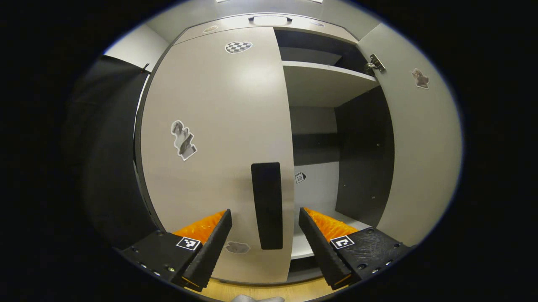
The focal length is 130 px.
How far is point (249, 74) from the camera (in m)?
0.17
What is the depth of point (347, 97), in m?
0.31
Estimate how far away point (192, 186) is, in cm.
17.0
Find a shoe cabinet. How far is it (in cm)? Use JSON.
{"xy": [319, 84], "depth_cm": 25.7}
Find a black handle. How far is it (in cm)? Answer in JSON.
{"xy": [267, 205], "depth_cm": 14.9}
